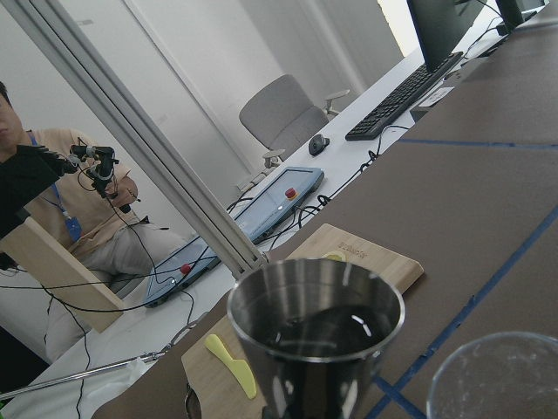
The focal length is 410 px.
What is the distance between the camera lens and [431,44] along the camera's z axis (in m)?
0.920

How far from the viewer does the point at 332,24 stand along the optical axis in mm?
2470

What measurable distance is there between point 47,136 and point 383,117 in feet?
4.314

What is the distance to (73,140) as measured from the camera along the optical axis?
1.668 metres

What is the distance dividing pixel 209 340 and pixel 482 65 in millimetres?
797

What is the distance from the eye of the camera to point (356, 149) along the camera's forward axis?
120.5 centimetres

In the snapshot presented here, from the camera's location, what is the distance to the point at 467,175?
604 millimetres

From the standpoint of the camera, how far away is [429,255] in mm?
524

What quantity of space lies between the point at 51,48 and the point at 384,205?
54.5cm

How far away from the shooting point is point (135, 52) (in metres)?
2.368

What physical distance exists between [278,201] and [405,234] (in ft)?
1.969

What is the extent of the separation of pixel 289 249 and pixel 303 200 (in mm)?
384

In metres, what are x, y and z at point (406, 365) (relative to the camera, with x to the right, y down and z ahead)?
(0.132, 0.159, 0.419)

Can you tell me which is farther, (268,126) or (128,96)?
(268,126)

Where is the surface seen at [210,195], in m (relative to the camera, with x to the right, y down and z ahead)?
(-0.115, -0.026, 0.677)

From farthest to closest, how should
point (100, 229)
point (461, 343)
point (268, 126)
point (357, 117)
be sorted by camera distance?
point (268, 126) > point (100, 229) > point (357, 117) > point (461, 343)

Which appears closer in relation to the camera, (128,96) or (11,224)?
(128,96)

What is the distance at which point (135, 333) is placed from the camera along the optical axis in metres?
1.107

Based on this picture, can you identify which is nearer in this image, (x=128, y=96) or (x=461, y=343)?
(x=461, y=343)

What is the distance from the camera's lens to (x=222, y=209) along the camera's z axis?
0.688 m

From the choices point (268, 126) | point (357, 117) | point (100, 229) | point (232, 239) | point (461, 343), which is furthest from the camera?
point (268, 126)

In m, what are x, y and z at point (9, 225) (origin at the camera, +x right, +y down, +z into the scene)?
(-0.744, 0.038, 1.113)

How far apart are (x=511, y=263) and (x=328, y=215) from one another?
36.4cm
